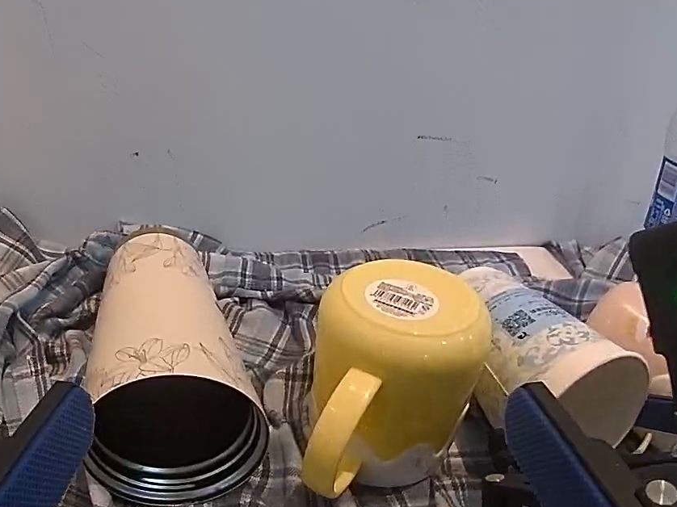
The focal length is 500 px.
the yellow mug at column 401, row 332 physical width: 7.2 centimeters.
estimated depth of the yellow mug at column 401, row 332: 19.9 centimeters.
